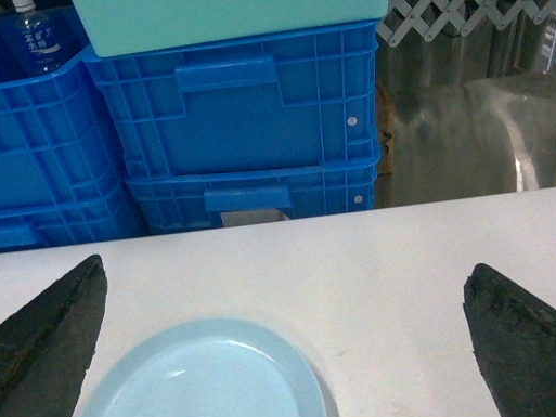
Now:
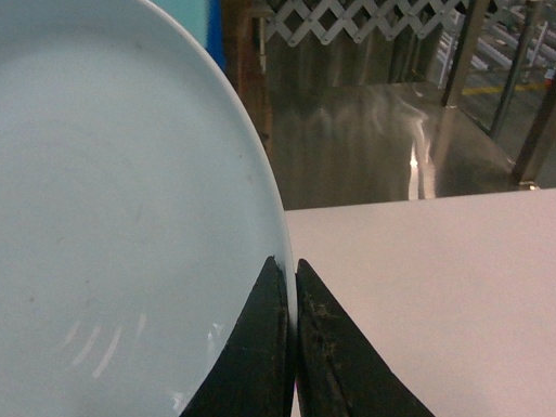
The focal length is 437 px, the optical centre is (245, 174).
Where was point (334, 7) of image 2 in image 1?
[437, 0]
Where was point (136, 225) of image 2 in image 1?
out of view
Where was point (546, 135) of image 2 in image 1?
out of view
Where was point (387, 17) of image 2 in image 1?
[497, 5]
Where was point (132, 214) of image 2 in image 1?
out of view
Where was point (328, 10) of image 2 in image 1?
[431, 4]
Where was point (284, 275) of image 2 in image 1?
on the gripper
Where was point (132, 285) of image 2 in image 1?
out of view
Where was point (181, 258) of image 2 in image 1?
out of view
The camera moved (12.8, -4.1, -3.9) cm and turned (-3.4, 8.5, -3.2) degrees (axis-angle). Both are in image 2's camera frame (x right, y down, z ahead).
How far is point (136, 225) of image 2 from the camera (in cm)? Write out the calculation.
Same point in image 1: out of view, so can't triangulate
Depth by eye ≈ 12.2 cm
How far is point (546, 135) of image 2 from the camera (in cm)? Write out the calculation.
Same point in image 1: out of view, so can't triangulate
Depth by eye ≈ 98.3 cm
